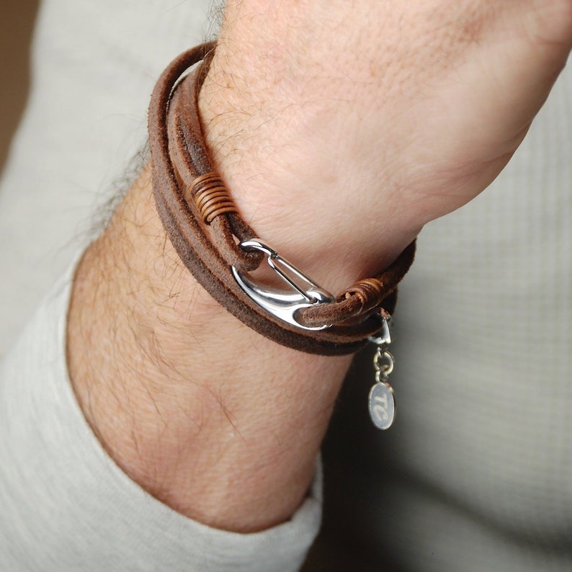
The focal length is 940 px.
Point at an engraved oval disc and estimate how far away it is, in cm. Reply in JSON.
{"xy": [382, 405], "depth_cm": 22.6}
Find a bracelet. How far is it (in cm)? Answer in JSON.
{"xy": [247, 253], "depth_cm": 20.3}
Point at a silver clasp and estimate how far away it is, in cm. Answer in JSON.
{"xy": [282, 297], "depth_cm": 20.7}
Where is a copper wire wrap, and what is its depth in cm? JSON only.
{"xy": [211, 197], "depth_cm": 20.3}
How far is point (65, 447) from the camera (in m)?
0.247
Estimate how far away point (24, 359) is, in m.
0.262
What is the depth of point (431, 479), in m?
0.301
